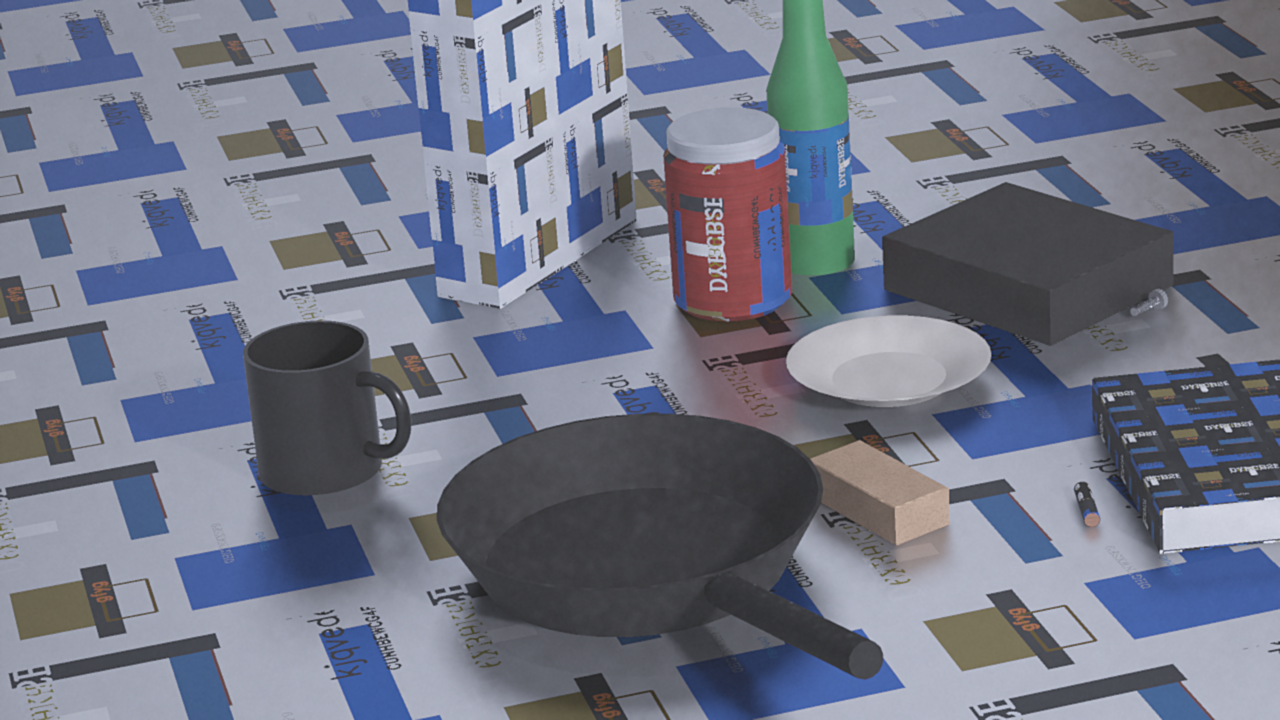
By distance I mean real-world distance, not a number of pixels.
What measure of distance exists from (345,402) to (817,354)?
1.138 ft

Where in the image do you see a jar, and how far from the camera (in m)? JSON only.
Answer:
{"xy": [727, 214], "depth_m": 2.300}

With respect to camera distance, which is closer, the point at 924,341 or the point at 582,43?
the point at 924,341

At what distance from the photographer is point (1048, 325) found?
7.408 ft

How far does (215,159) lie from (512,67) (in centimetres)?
46.1

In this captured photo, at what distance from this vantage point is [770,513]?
2044mm

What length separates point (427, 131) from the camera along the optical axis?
7.745 ft

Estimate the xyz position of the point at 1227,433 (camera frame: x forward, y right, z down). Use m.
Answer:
(2.052, 0.374, 0.047)

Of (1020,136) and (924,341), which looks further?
(1020,136)

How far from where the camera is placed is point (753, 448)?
2069 millimetres

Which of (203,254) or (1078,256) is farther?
(203,254)

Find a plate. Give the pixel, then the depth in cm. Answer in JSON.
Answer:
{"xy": [888, 359], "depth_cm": 225.3}

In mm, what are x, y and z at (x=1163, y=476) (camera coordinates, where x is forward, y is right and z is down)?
(2003, 325, 72)

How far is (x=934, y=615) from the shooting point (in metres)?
1.926

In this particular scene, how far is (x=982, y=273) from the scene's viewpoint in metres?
2.290

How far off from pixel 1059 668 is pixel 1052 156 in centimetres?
81.7

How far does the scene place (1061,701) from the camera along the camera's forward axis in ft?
5.991

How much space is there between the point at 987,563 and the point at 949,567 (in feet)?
0.078

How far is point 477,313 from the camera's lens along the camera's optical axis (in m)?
2.386
